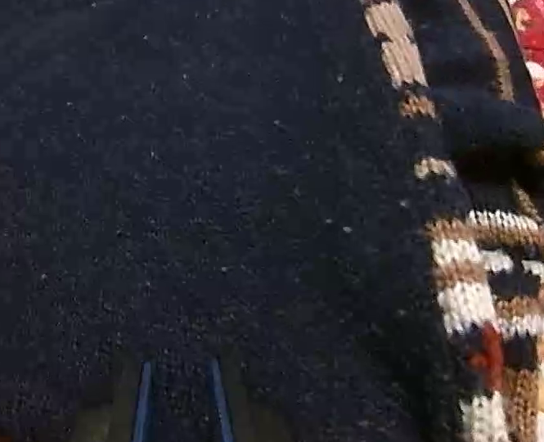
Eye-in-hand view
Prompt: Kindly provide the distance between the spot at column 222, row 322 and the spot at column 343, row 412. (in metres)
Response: 0.037

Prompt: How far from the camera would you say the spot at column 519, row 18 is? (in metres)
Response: 0.192

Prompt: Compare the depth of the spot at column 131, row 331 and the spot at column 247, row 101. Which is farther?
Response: spot at column 247, row 101

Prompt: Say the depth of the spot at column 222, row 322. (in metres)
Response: 0.120

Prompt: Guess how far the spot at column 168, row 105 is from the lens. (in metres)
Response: 0.161

